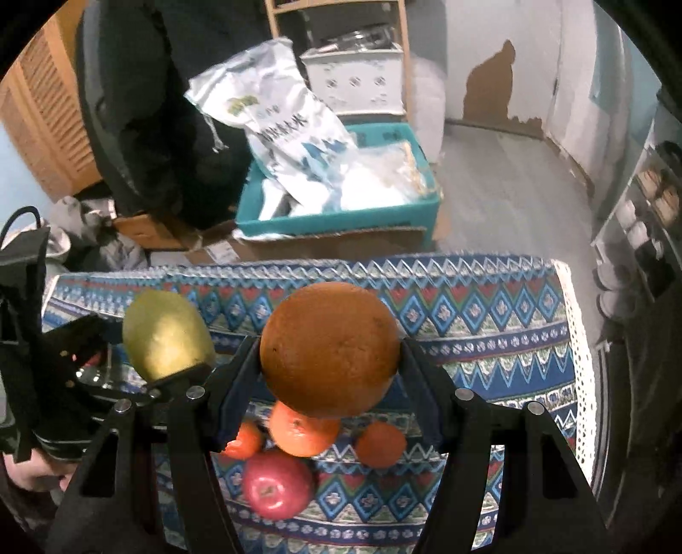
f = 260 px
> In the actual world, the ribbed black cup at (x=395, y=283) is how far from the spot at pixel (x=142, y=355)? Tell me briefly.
I can't spot any ribbed black cup.
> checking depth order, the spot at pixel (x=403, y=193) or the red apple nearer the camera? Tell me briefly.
The red apple is closer.
